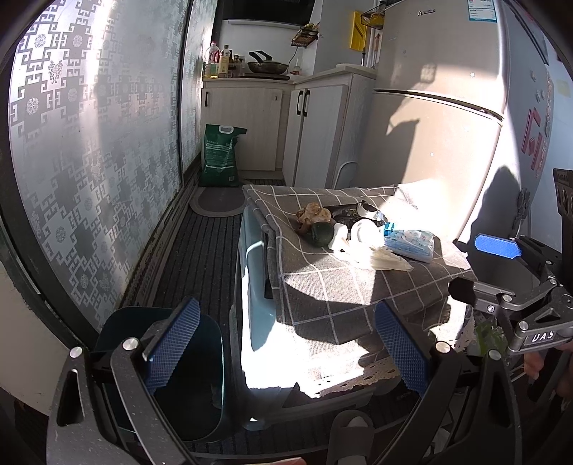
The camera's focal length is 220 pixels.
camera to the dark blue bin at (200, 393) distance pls 414 mm
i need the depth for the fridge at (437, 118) 286 mm
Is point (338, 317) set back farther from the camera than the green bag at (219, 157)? Nope
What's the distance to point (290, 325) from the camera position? 167 mm
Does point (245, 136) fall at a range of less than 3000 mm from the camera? Yep
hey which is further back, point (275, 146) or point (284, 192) Point (275, 146)
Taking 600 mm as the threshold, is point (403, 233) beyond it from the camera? Nope
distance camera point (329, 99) 633 mm
